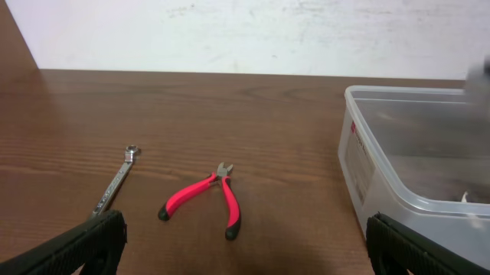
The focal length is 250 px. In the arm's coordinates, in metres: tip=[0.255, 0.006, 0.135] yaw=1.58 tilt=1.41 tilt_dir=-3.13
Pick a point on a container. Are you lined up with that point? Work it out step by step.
Container: pixel (414, 147)
Going straight down, the gripper lands: below the image
Error right in the image ≈ 0.237 m
Error up in the image ≈ 0.218 m
Image right, in the arm's axes = (cos(yaw), sin(yaw)) = (cos(1.58), sin(1.58)) = (-0.009, 1.000)
Image up, in the arm's axes = (-sin(yaw), cos(yaw)) = (-1.000, -0.009)
Move = error right × image right + error up × image up = 0.237 × (-0.009, 1.000) + 0.218 × (-1.000, -0.009) = (-0.220, 0.235) m
Target = tip + move = (0.255, 0.006) + (-0.220, 0.235) = (0.035, 0.241) m
Distance to move = √((-0.220)² + 0.235²) = 0.322 m
Lined up (within 0.02 m)? 0.322 ≥ 0.02, so no
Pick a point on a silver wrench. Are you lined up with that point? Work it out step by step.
Silver wrench: pixel (133, 151)
Going straight down, the gripper lands: below the image
Error right in the image ≈ -0.156 m
Error up in the image ≈ 0.209 m
Image right, in the arm's axes = (cos(yaw), sin(yaw)) = (cos(1.58), sin(1.58)) = (-0.009, 1.000)
Image up, in the arm's axes = (-sin(yaw), cos(yaw)) = (-1.000, -0.009)
Move = error right × image right + error up × image up = -0.156 × (-0.009, 1.000) + 0.209 × (-1.000, -0.009) = (-0.208, -0.158) m
Target = tip + move = (0.255, 0.006) + (-0.208, -0.158) = (0.047, -0.152) m
Distance to move = √((-0.208)² + (-0.158)²) = 0.261 m
Lined up (within 0.02 m)? 0.261 ≥ 0.02, so no
